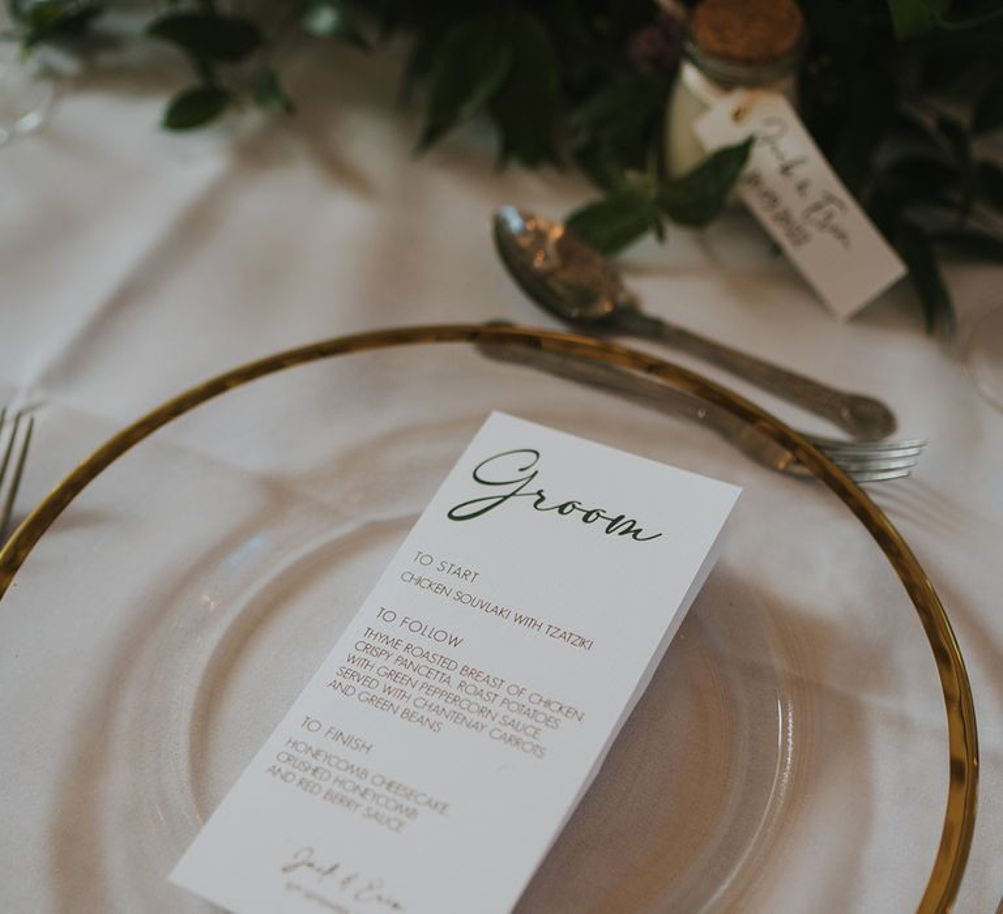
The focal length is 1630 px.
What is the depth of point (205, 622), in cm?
52.7
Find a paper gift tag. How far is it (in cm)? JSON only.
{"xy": [803, 200], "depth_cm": 64.9}
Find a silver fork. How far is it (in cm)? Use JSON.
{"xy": [721, 418], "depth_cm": 58.0}
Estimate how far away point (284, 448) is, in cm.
58.1
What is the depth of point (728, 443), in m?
0.576
